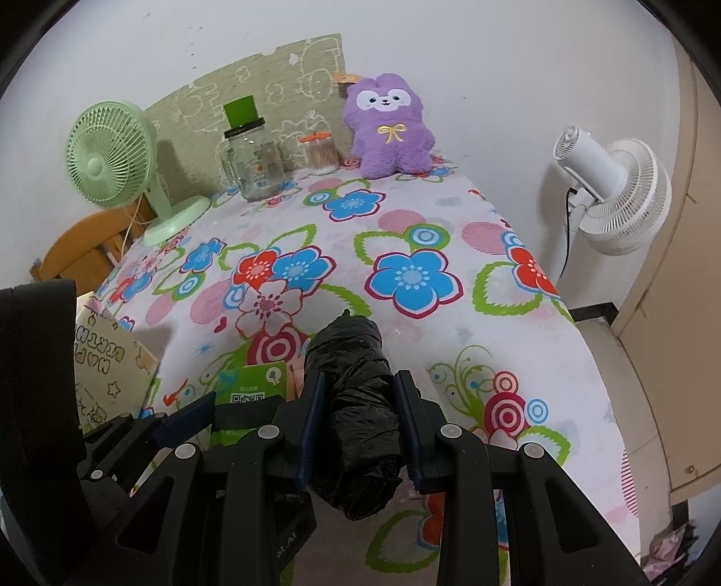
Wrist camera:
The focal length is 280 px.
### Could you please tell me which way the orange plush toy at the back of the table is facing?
The plush toy is actually purple, and it is facing the camera.

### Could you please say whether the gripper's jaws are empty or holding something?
The jaws are holding an object wrapped in black plastic.

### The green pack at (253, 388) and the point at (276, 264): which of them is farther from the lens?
point at (276, 264)

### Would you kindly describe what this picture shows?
A black robotic gripper holds a black wrapped object over a table with a colourful floral cloth, with a plush toy, a glass jar and a green fan towards the back and a white fan off to the right.

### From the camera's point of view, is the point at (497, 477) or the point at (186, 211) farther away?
point at (186, 211)

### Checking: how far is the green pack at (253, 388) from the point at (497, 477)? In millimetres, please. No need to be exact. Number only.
137

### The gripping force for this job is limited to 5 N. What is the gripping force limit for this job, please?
The gripping force limit is 5 N.

